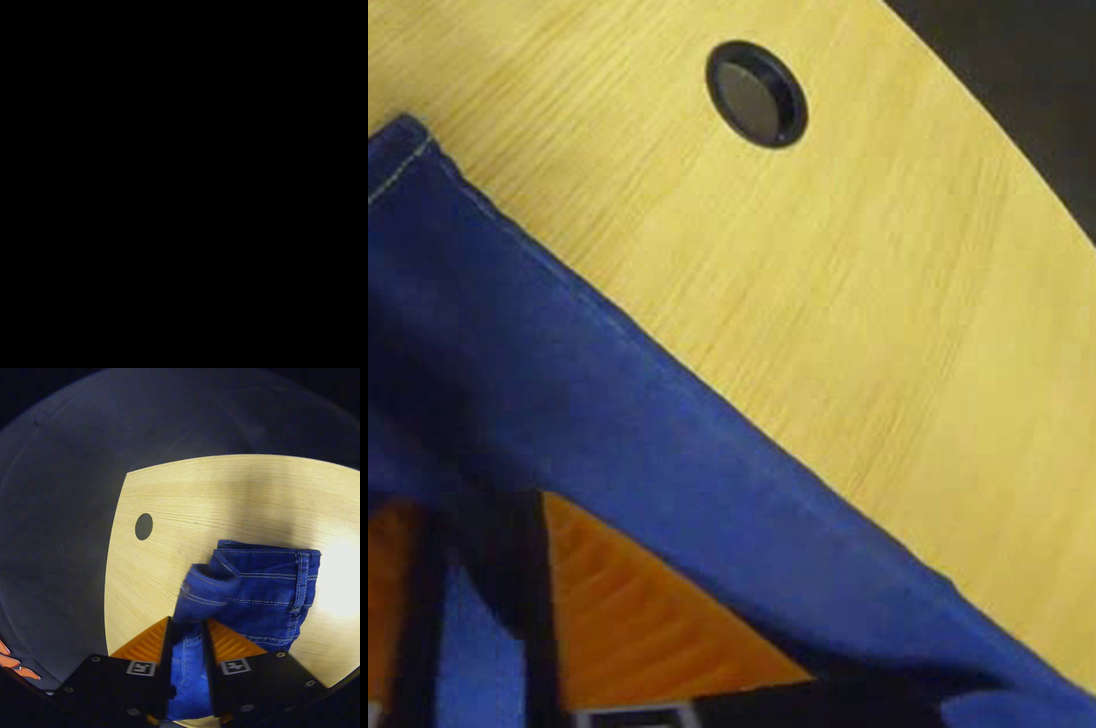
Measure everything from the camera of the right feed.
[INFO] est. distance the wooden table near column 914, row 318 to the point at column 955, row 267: 2.2 in.
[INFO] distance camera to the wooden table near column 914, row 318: 14.8 in.
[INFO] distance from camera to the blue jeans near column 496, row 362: 9.3 in.
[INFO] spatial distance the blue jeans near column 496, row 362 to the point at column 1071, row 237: 17.3 in.
